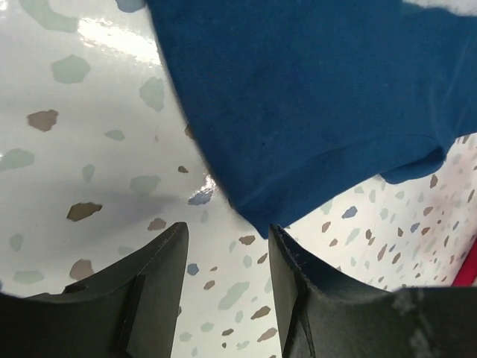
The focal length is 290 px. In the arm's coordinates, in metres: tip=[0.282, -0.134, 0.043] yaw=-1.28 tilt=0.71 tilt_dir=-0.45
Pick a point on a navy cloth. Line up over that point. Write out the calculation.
Navy cloth: pixel (310, 97)
Spot straight below the gripper: (202, 207)
Error right in the image ≈ 0.064 m
Error up in the image ≈ 0.062 m
Image right, in the arm's axes = (cos(yaw), sin(yaw)) = (cos(-1.28), sin(-1.28)) = (0.287, -0.958)
Image up, in the arm's axes = (-sin(yaw), cos(yaw)) = (0.958, 0.287)
Move = error right * image right + error up * image up = 0.064 * (0.287, -0.958) + 0.062 * (0.958, 0.287) = (0.078, -0.044) m
Target = tip + move = (0.282, -0.134) + (0.078, -0.044) = (0.360, -0.178) m
Distance to move = sqrt(0.078^2 + (-0.044)^2) = 0.090 m
Lined up before the move (within 0.02 m)? 0.090 >= 0.02, so no
